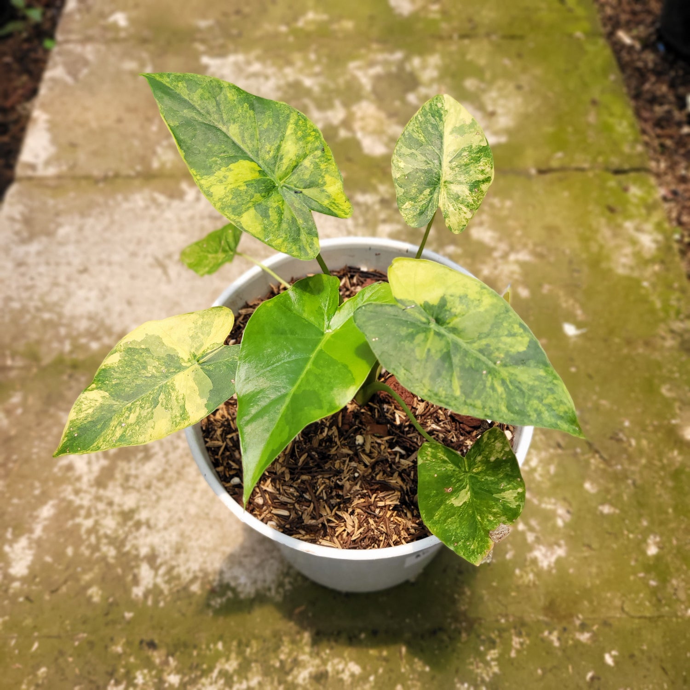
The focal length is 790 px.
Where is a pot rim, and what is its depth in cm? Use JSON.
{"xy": [254, 521], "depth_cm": 42.5}
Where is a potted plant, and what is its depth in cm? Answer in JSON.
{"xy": [332, 330], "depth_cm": 39.8}
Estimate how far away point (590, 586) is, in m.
0.567
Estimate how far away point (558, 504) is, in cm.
59.3
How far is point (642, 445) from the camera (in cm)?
61.6
